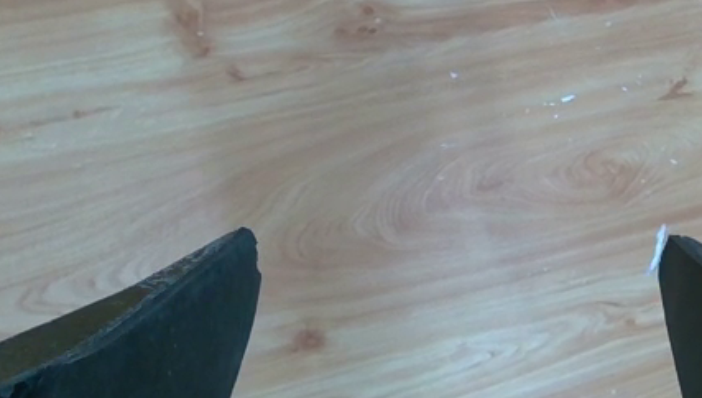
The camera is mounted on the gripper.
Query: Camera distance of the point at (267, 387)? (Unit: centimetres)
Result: I'd estimate 37.5 centimetres.
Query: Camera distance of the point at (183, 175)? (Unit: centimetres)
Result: I'd estimate 37.1 centimetres.
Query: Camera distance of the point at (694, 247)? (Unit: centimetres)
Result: I'd estimate 12.5 centimetres.
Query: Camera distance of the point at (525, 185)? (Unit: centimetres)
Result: I'd estimate 39.6 centimetres.
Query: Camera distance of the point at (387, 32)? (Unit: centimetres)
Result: I'd estimate 38.7 centimetres.
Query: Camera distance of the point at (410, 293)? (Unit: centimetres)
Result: I'd estimate 38.6 centimetres.
